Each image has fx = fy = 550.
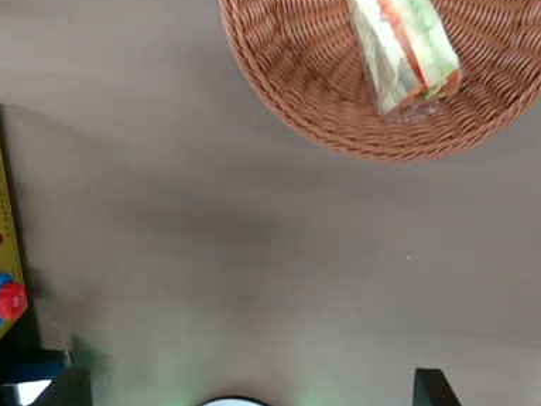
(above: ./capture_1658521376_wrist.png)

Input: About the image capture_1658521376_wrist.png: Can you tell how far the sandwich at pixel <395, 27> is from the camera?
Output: Around 400 mm
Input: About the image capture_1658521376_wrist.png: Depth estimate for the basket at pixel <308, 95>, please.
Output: Around 498 mm
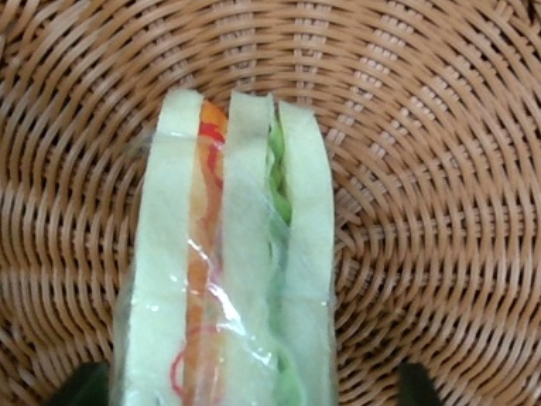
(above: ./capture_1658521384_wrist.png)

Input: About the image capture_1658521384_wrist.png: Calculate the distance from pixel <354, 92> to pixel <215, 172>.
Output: Around 63 mm
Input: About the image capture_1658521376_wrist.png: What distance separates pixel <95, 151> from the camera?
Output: Around 587 mm
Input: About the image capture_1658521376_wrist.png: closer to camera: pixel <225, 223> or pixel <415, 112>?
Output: Pixel <415, 112>
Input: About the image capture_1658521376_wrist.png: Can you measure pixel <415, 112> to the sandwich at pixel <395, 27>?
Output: Around 118 mm
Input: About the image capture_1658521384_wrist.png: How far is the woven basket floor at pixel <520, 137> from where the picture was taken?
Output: Around 180 mm
